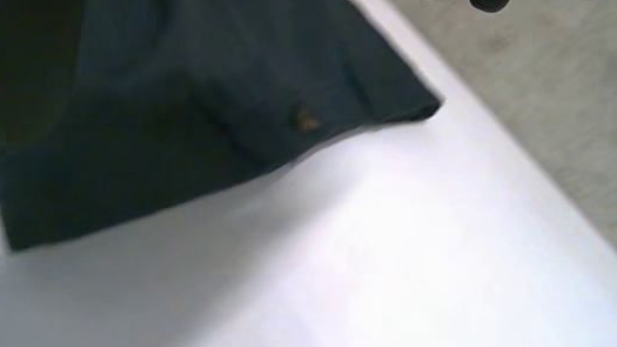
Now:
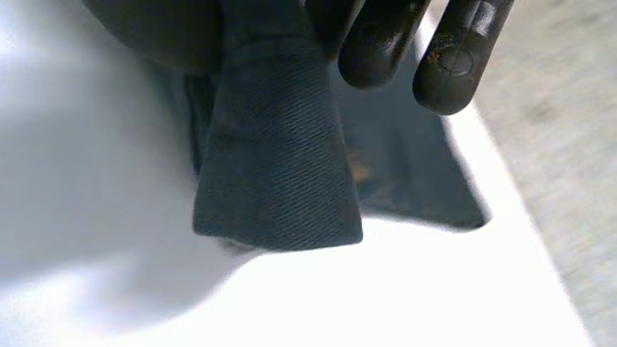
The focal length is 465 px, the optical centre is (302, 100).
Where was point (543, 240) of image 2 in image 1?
[530, 150]
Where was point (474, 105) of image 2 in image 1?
[439, 54]
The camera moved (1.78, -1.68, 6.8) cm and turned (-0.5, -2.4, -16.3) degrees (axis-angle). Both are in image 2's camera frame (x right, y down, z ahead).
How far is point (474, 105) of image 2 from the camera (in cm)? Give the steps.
Match in image 1: (439, 54)
Lens distortion: small
Corrected for the turn = (439, 54) rotated by (0.5, 2.4, 16.3) degrees = (468, 93)
Shift in y = 93 − 105 = -12 px
Pixels from centre = 93 − 100 = -7 px
Depth = (focal length × move down − pixels from centre × move ahead) / shift = (465 × (-1.68) − (-7) × 6.8) / (-12) = (-781.2 − (-47.6)) / (-12) = -733.6 / (-12) = 61.1 cm
